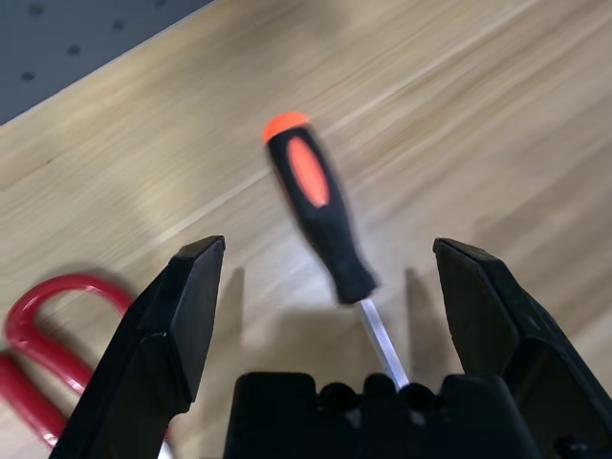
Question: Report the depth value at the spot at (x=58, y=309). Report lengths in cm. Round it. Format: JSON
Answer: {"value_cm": 17}

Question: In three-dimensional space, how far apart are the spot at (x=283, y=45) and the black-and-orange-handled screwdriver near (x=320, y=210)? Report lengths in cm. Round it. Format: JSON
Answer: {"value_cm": 10}

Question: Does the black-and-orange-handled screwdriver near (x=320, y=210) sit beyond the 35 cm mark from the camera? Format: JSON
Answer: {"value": false}

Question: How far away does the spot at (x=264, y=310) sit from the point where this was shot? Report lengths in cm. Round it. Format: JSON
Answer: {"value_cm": 16}

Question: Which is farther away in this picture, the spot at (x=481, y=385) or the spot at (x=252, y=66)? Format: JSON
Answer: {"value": "spot at (x=252, y=66)"}

